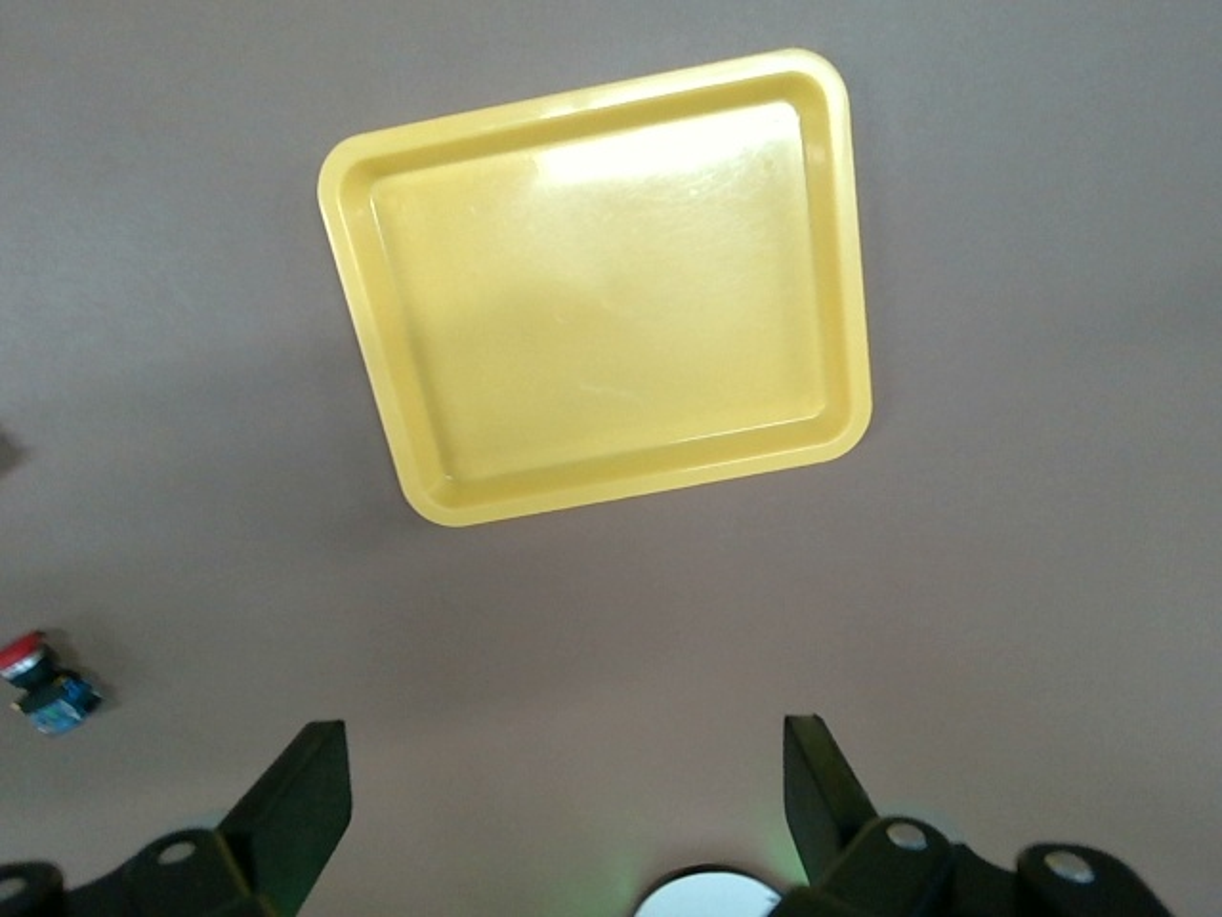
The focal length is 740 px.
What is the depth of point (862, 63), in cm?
46.2
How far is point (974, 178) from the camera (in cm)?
48.4
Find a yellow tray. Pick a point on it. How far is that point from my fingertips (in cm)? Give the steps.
Where the fingertips would meet: at (566, 730), depth ~ 16.4 cm
Yellow tray: at (604, 281), depth ~ 50.5 cm
Forward = object depth - fingertip depth = 50.5 - 16.4 = 34.1 cm
Right of the fingertips ~ 0.3 cm
Down from the fingertips ~ -18.3 cm
Distance = sqrt(forward**2 + right**2 + down**2) = sqrt(34.1**2 + 0.3**2 + (-18.3)**2) = 38.7 cm
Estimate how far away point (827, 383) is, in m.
0.527
